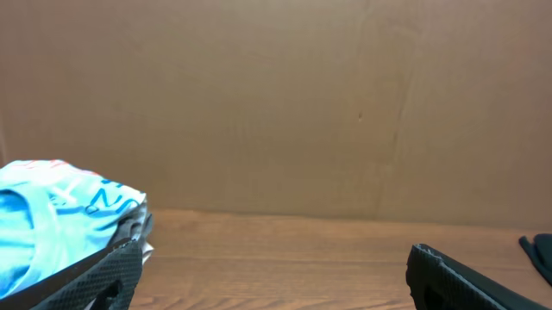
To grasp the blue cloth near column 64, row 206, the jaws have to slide left.
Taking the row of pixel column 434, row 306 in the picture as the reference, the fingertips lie above it.
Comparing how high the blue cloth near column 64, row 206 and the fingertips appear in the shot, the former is higher.
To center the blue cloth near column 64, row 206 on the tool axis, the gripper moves 262 mm to the left and 135 mm down.
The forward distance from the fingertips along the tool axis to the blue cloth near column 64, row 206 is 209 mm.
